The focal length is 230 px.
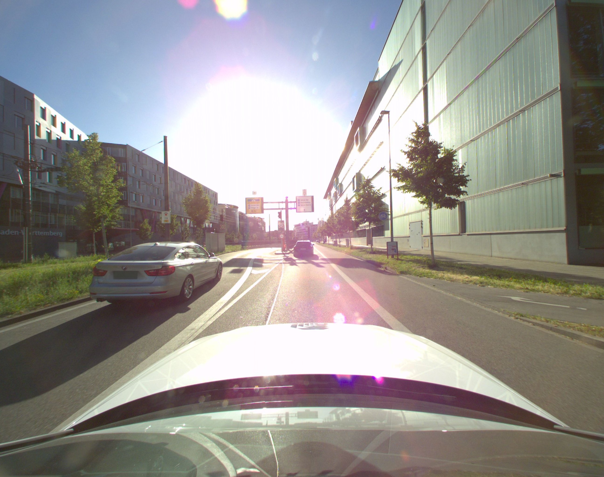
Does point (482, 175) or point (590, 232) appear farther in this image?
point (482, 175)

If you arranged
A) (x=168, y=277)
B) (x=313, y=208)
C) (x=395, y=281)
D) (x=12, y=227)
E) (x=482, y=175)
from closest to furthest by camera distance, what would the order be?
1. (x=168, y=277)
2. (x=395, y=281)
3. (x=482, y=175)
4. (x=313, y=208)
5. (x=12, y=227)

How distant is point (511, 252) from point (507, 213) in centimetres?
211

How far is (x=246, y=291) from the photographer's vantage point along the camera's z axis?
6753mm

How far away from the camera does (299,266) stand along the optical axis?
12.7 m

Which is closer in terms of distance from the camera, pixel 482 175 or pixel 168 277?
pixel 168 277

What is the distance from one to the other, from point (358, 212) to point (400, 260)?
748 centimetres

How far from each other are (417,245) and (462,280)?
51.3 ft

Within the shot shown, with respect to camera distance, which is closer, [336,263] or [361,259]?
[336,263]

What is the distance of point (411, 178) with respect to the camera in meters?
9.62

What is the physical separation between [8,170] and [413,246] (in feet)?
198

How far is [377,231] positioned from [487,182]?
35.4 metres

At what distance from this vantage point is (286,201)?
32231 millimetres

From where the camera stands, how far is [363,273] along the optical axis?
10.2 meters

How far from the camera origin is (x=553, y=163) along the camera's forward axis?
9950 mm

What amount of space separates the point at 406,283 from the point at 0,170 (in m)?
58.1

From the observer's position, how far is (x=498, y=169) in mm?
12819

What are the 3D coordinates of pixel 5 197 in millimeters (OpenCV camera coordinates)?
(-48043, -6290, 36101)

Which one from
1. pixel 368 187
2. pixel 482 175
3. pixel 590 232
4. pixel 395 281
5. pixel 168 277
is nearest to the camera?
pixel 168 277

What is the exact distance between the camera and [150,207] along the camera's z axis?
6797 centimetres

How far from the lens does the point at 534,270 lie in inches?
329

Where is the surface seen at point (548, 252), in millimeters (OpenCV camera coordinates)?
(10890, 665, 10143)

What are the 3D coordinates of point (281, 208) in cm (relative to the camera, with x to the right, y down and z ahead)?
(-348, -409, 3235)
